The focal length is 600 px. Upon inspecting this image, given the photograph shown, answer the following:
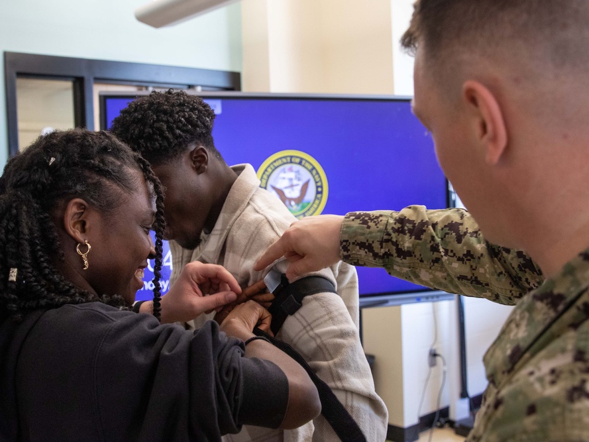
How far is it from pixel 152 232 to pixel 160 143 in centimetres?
125

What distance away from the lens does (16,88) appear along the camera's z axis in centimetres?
346

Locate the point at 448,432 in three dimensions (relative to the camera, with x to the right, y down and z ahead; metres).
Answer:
(1.03, 1.41, 4.00)

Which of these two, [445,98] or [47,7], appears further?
[47,7]

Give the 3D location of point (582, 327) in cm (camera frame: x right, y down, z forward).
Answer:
(25, 9, 52)

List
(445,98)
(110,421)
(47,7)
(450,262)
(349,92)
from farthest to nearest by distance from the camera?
(349,92), (47,7), (450,262), (110,421), (445,98)

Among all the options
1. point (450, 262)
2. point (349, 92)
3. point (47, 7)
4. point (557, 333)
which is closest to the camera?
point (557, 333)

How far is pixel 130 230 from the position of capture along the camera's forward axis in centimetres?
112

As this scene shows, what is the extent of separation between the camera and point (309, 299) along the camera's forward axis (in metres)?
1.25

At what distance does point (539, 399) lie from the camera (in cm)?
51

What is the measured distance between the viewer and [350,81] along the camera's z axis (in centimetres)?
411

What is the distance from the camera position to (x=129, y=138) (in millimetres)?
1451

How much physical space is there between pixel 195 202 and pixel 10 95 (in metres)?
2.38

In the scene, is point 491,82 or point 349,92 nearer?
point 491,82

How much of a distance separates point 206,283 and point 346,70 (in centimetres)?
305

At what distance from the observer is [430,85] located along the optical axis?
0.69m

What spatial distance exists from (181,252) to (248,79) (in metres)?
2.83

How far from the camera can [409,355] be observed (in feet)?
12.6

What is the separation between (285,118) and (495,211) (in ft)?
6.43

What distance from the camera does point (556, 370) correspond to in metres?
0.51

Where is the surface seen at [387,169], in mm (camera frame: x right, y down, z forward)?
(421, -233, 2703)

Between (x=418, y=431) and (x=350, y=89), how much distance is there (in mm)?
2327

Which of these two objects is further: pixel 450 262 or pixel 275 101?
pixel 275 101
